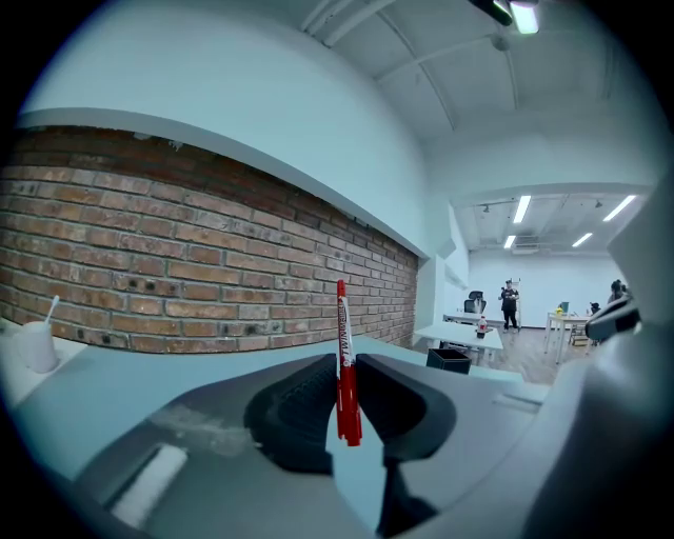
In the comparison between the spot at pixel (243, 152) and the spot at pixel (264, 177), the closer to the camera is the spot at pixel (243, 152).
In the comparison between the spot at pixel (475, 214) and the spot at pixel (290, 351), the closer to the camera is the spot at pixel (290, 351).
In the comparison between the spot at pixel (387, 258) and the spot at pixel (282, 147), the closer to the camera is the spot at pixel (282, 147).
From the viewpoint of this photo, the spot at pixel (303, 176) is 51.9 cm away.
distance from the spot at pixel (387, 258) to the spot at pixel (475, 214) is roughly 365.3 cm
